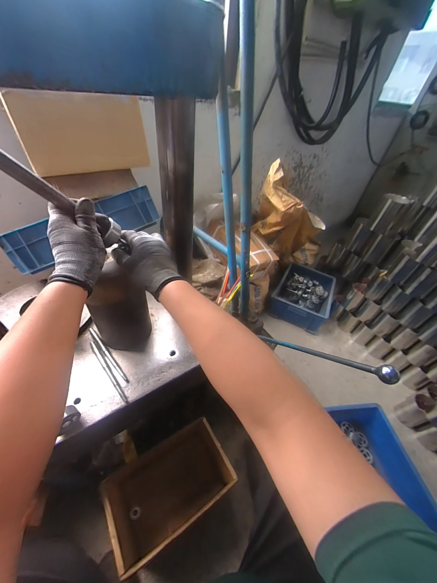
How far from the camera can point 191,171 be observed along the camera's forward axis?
0.41 metres

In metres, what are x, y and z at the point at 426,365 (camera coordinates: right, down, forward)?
(0.905, 0.321, 0.960)

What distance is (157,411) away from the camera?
752 millimetres

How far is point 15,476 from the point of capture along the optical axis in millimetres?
195

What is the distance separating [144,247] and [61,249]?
0.398ft

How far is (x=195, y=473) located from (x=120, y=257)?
0.73 m

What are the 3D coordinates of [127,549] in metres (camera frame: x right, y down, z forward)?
(-0.204, 0.575, 0.492)

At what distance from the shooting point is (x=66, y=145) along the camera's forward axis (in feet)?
1.93

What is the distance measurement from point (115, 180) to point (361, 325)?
1.29 metres

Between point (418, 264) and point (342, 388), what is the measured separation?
0.59m

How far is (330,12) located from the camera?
2.894ft

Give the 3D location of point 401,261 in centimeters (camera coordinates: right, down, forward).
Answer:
(76.6, -12.5, 92.2)

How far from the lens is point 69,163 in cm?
61.6

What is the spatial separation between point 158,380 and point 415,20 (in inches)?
68.35

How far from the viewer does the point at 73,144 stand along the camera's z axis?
59.8 cm

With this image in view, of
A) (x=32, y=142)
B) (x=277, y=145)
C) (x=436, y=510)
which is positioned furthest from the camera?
(x=277, y=145)

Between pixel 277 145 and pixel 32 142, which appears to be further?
pixel 277 145

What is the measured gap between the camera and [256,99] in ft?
3.24

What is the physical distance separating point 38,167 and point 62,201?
0.38 m

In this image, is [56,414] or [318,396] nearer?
[56,414]

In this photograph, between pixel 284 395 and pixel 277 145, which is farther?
pixel 277 145

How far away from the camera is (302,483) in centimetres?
20.7

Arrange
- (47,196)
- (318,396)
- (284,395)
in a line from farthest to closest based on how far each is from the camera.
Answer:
(318,396)
(47,196)
(284,395)
